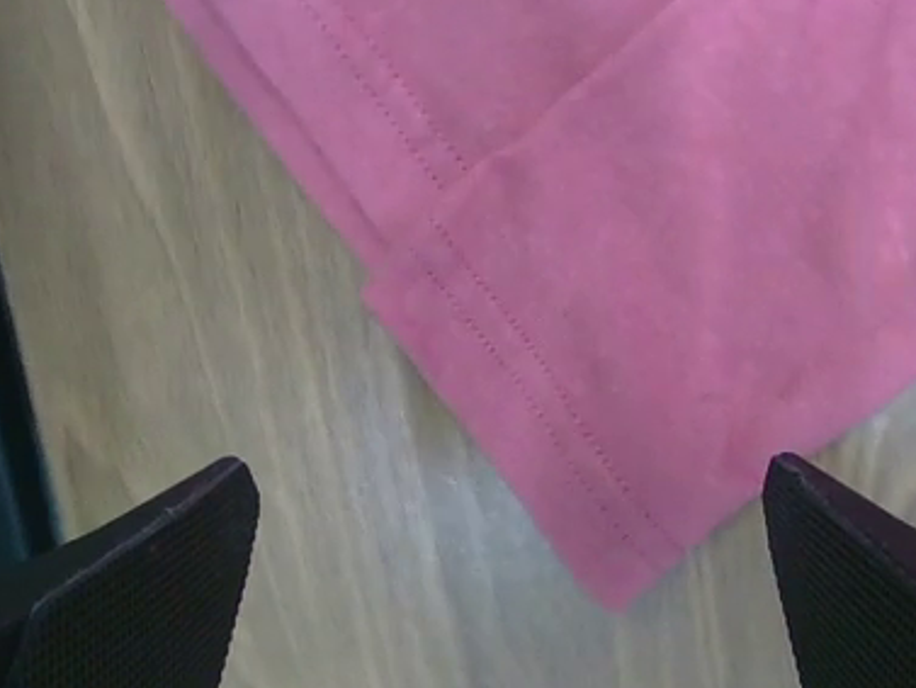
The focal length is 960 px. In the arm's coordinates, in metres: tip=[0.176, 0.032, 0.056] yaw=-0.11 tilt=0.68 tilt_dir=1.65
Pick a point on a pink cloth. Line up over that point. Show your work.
Pink cloth: at (698, 88)
Where the gripper would land: (545, 399)
Gap right in the image ≈ 0.029 m
Gap up in the image ≈ 0.060 m
Image right, in the arm's axes = (cos(yaw), sin(yaw)) = (cos(-0.11), sin(-0.11)) = (0.994, -0.110)
Image up, in the arm's axes = (-sin(yaw), cos(yaw)) = (0.110, 0.994)
Move = gap right × image right + gap up × image up = 0.029 × (0.994, -0.110) + 0.060 × (0.110, 0.994) = (0.035, 0.056) m
Target = tip + move = (0.176, 0.032) + (0.035, 0.056) = (0.211, 0.088) m
Distance to move = √(0.035² + 0.056²) = 0.066 m
Already lined up (within 0.02 m)? 0.066 ≥ 0.02, so no
